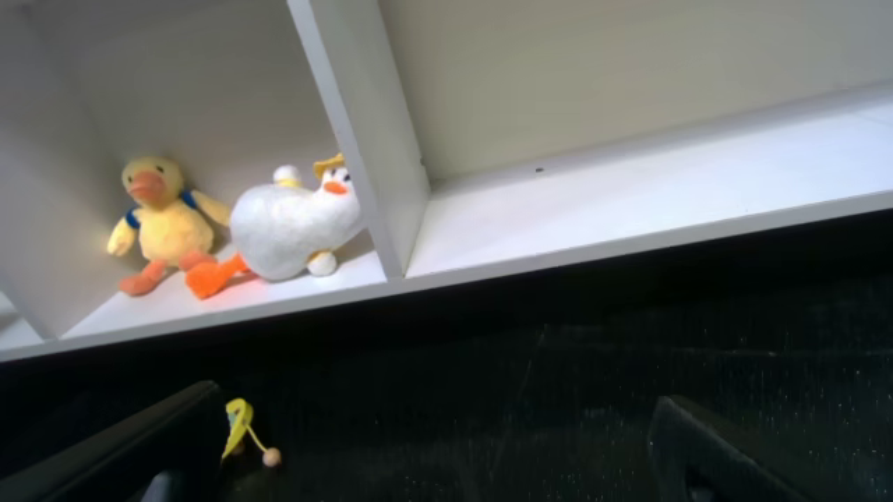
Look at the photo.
Gripper needs to go left or right to reach the yellow plush duck at (169, 223)?
Left.

How big is the sideways gap from the hand to the white plush duck at (293, 223), and which way?
Left 0.117 m.

How far should I advance the hand so its fingertips are level with the white plush duck at (293, 223)?
0.235 m.

Suppose you drive the end effector forward by 0.62 m. Would you still come up short of the yellow plush duck at (169, 223)?
No.

